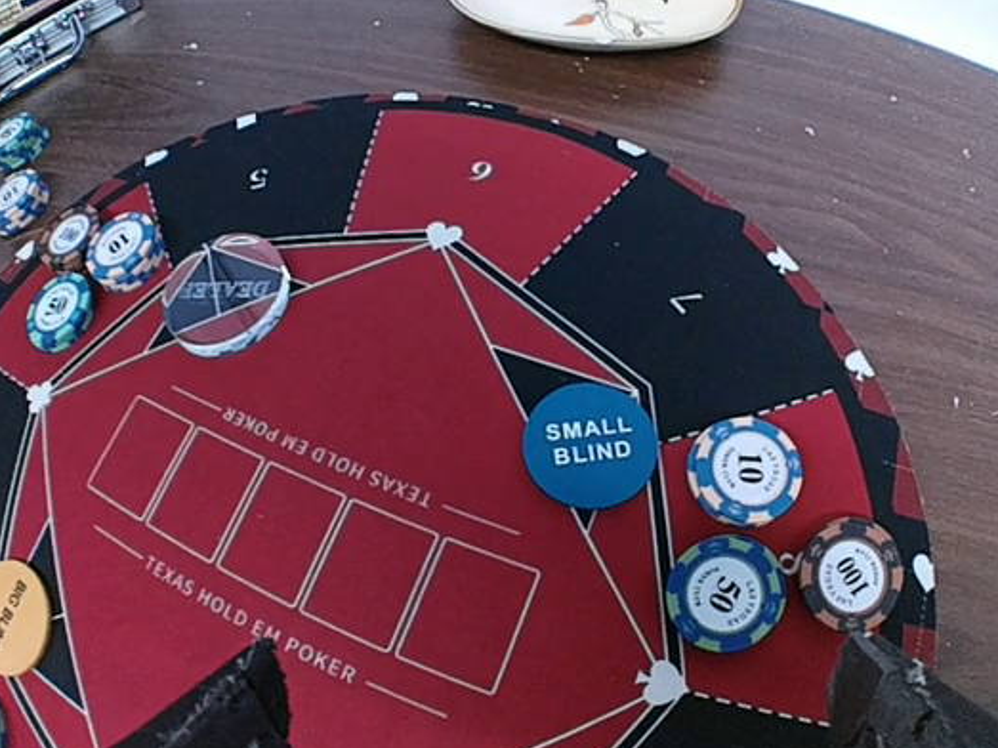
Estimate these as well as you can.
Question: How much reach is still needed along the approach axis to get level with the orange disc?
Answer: 6.5 cm.

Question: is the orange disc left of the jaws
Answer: Yep.

